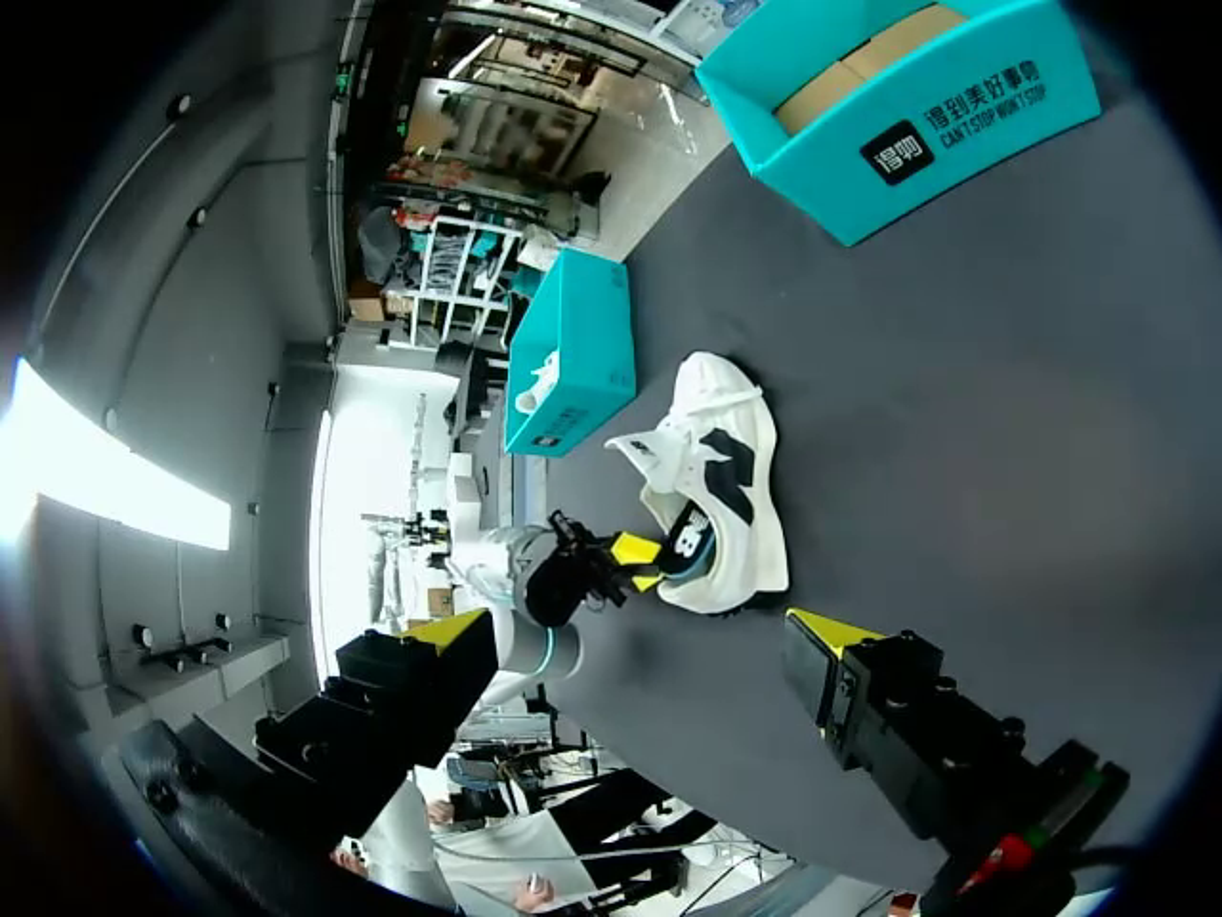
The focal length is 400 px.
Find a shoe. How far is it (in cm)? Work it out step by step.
Pixel: (707, 457)
Endpoints: (646, 504), (771, 461)
Size in the image = sqrt((771 - 646)^2 + (504 - 461)^2) = 132 px
Actual size: about 13.4 cm
Depth = focal length * actual size / size in the image = 400 * 13.4 / 132 = 40.6 cm
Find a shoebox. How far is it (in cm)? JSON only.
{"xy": [579, 316], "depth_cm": 63.5}
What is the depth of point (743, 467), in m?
0.388
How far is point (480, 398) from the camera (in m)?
3.564
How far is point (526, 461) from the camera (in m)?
1.416
